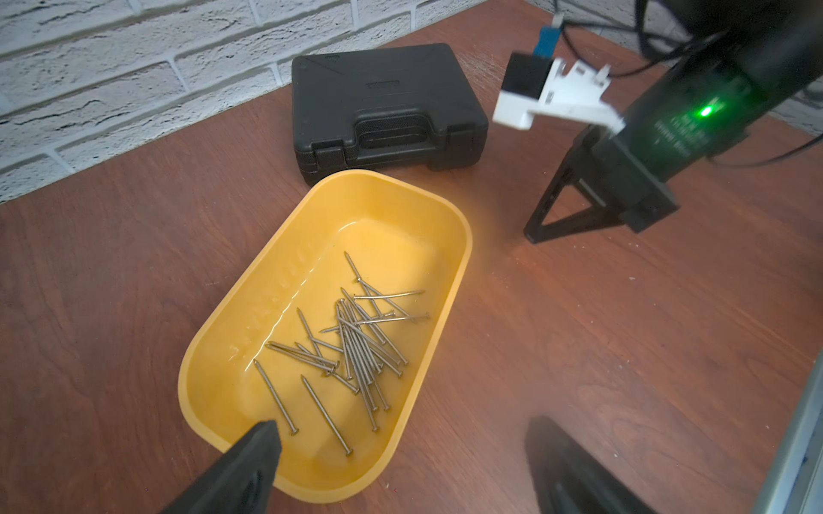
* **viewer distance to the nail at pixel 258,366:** 0.264 m
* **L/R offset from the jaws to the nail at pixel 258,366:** 0.134 m to the left
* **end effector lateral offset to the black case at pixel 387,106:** 0.021 m to the left
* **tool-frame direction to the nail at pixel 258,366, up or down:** down
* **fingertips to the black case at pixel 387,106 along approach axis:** 0.332 m
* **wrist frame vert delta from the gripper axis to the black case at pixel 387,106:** 0.092 m up
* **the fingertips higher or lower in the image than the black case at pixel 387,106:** lower
